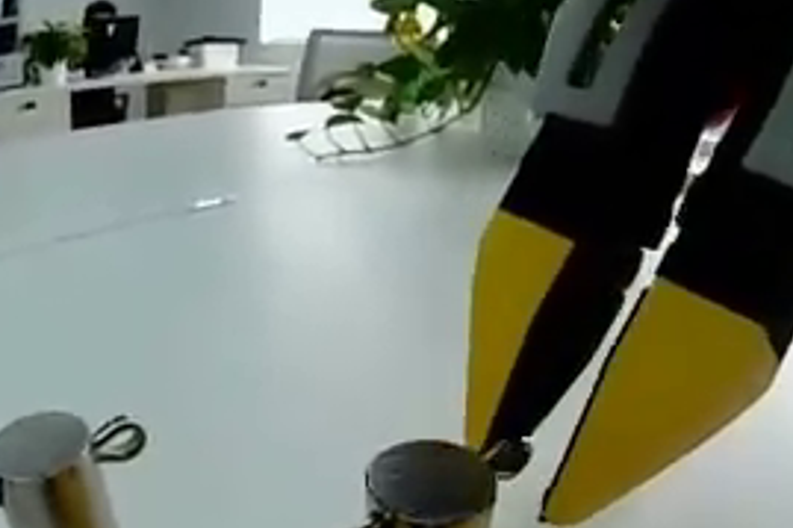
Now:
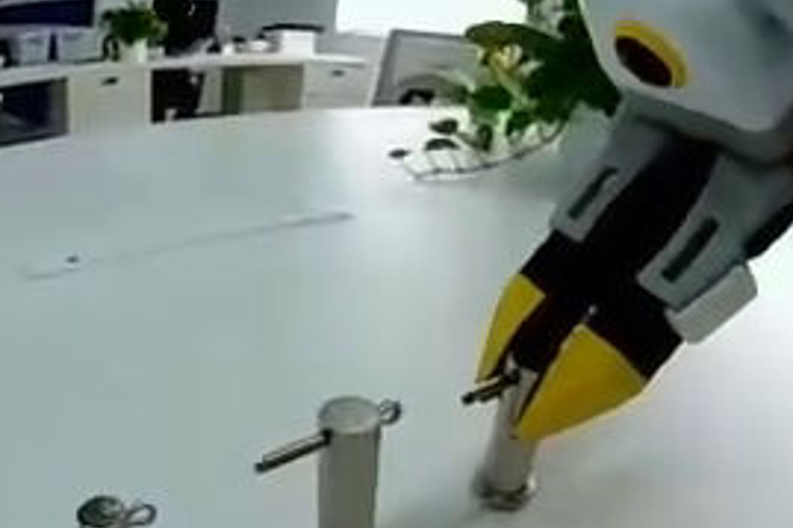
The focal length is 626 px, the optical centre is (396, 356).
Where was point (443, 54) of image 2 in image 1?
[364, 52]
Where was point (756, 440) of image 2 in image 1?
[756, 427]
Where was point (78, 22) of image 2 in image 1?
[1, 50]
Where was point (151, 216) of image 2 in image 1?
[11, 219]
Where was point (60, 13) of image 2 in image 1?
out of view
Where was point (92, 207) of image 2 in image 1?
out of view
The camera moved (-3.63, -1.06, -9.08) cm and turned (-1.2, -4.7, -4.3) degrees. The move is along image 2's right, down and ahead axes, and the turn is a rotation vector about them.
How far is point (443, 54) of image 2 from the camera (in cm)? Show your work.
In image 1: (364, 52)
Lens distortion: too large to triangulate
Depth ≈ 205.3 cm
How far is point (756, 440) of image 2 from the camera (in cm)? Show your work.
In image 1: (756, 427)
Lens distortion: too large to triangulate
Depth ≈ 30.4 cm
